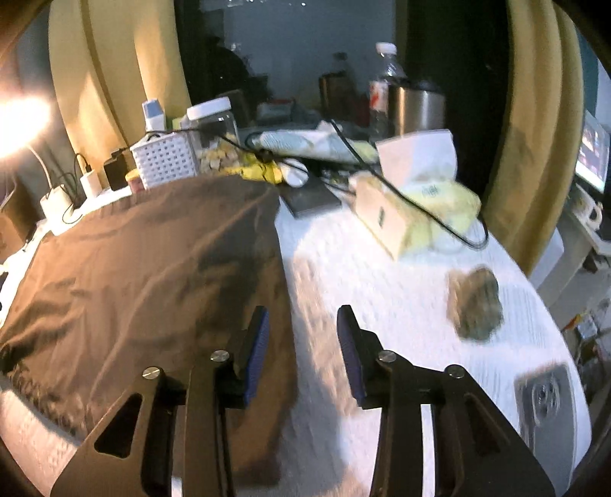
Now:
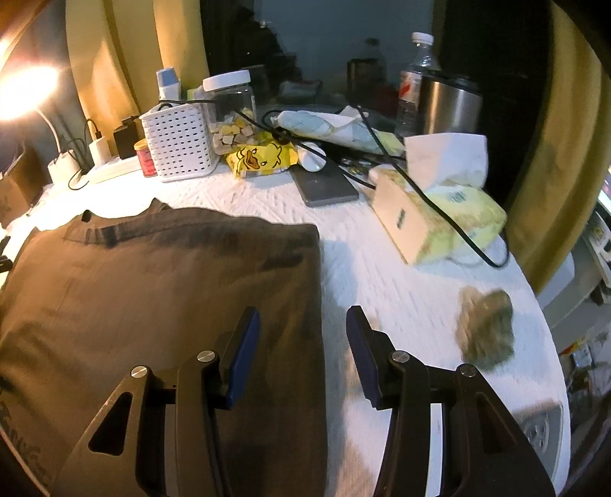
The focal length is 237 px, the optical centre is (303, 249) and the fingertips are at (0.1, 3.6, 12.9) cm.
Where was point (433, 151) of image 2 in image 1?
[404, 153]
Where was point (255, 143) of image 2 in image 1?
[241, 166]
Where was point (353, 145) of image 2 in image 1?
[331, 158]
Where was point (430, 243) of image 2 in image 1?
[410, 236]
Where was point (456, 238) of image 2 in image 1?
[434, 228]
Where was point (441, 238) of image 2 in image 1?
[420, 230]
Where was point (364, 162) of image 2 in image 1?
[343, 172]
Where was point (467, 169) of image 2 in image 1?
[438, 164]
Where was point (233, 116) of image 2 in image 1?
[218, 142]
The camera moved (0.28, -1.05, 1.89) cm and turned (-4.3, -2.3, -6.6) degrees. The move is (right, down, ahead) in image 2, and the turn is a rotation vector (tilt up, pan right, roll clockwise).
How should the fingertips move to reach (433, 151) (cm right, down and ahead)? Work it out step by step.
Match in image 1: (404, 153)
Lens distortion: too large to triangulate
Depth: about 16.6 cm
Right of the camera: about 11.0 cm
Down from the camera: about -8.2 cm
Offset = (right, down, depth) - fingertips = (11.0, -8.2, 16.6) - (0.1, 3.6, 12.9) = (10.9, -11.8, 3.7) cm
Would closing now pinch that exact spot? no
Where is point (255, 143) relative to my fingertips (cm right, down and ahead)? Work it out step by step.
Match in image 1: (241, 166)
Lens distortion: small
Corrected for the turn = (241, 166) rotated by (4.3, 2.3, 6.6) degrees = (260, 140)
Shift in x = 260 - 255 = 5 px, too small to triangulate
Depth: about 28.4 cm
Right of the camera: about -6.3 cm
Down from the camera: about -13.8 cm
Offset = (right, down, depth) - fingertips = (-6.3, -13.8, 28.4) - (0.1, 3.6, 12.9) = (-6.4, -17.4, 15.5) cm
Would closing now pinch that exact spot? no
